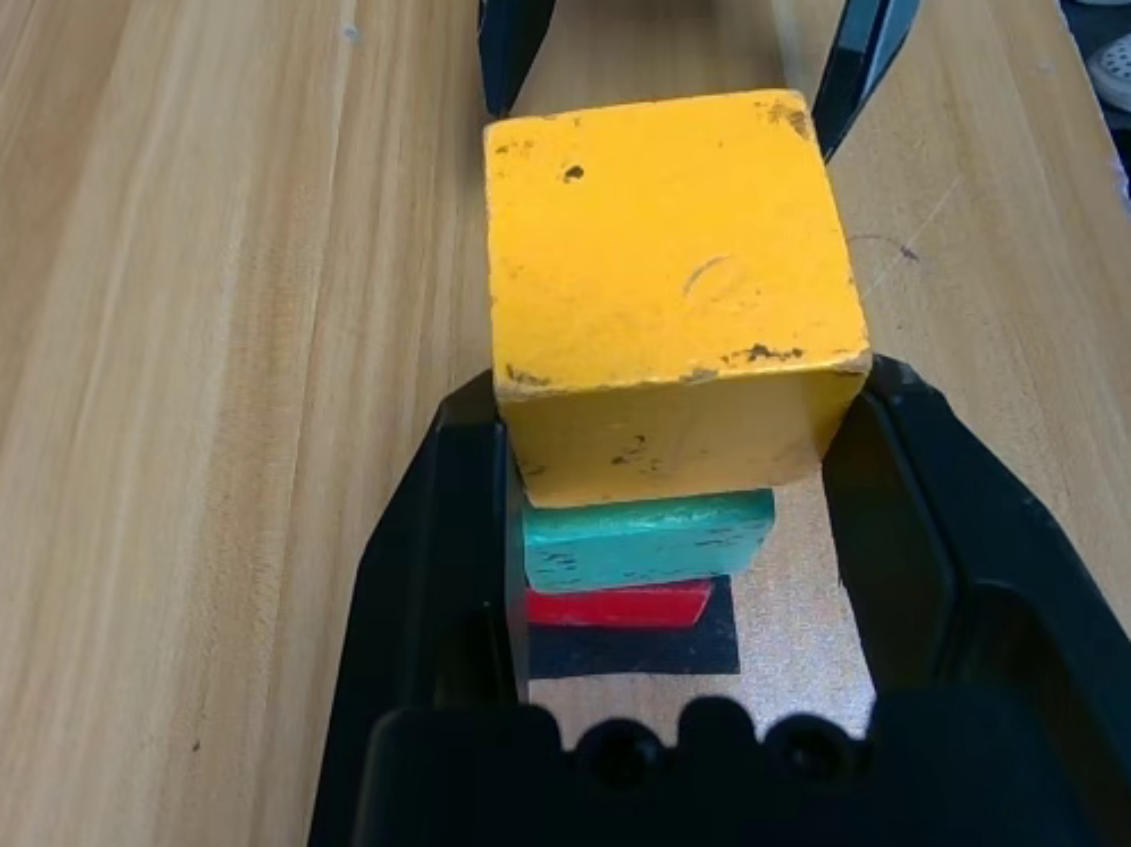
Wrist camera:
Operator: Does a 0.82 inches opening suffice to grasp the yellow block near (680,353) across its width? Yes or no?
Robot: No
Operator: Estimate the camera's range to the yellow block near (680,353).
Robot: ~3.9 inches
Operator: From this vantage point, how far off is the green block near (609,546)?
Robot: ~5.4 inches
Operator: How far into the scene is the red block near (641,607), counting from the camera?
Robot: ~7.3 inches
